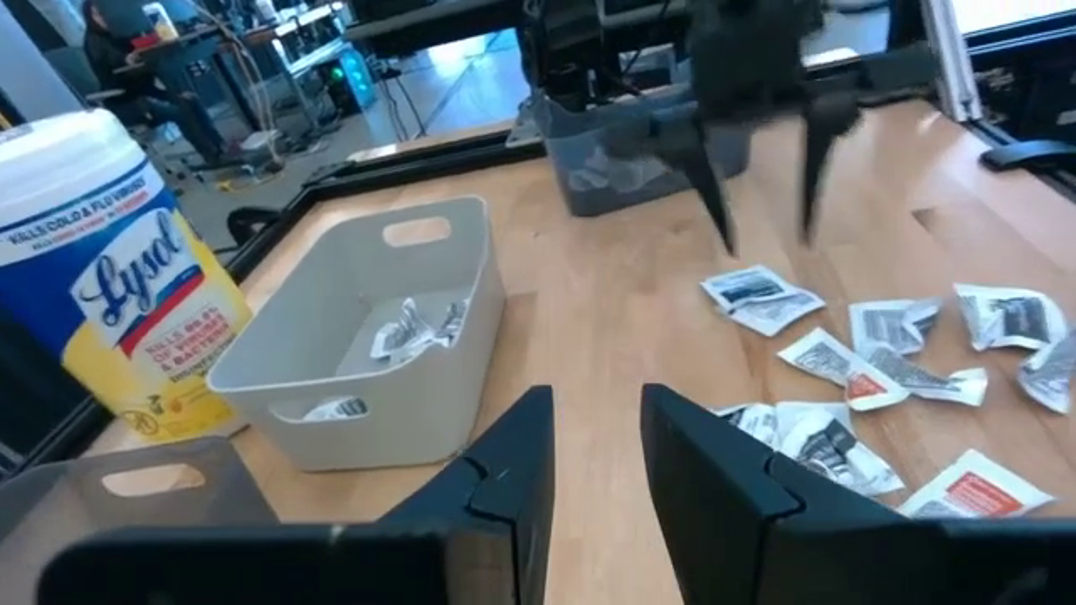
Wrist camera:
Question: Which half of the photo, left or right, would you crop off to get rid of the packet near <764, 303>?
Answer: Right.

Question: The grey bin near <296, 363> sits toward which compass direction, east or west, if this photo was taken with the camera level and looking south?
Answer: East.

